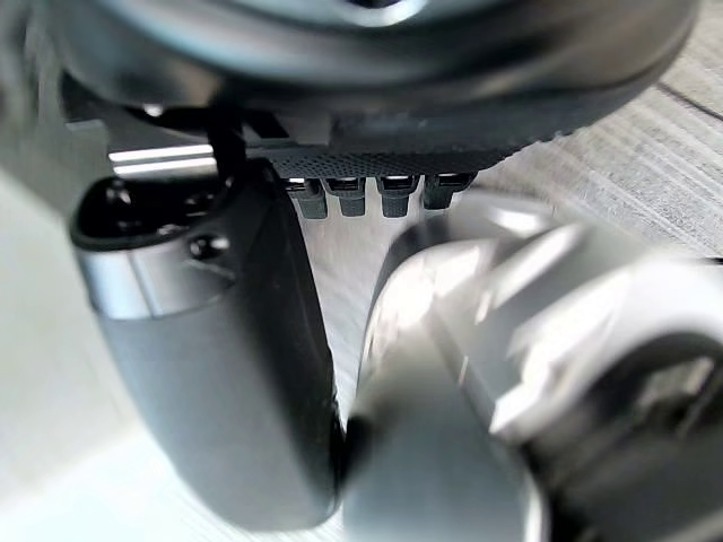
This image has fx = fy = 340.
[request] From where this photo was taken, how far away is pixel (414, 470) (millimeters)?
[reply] Approximately 106 millimeters.
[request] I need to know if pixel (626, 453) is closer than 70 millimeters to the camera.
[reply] no
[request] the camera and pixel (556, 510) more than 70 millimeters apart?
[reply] yes
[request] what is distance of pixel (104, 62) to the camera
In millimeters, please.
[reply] Close to 43 millimeters.
